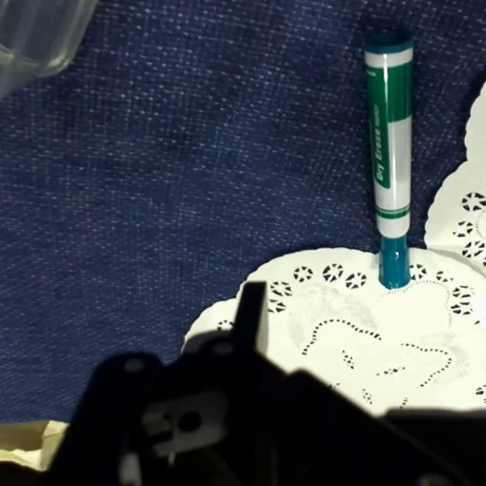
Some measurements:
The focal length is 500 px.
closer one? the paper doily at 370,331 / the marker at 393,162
The closer one is the marker.
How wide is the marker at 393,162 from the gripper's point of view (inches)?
Looks like 0.7 in.
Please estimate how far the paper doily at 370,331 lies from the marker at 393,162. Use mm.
Estimated: 129 mm.
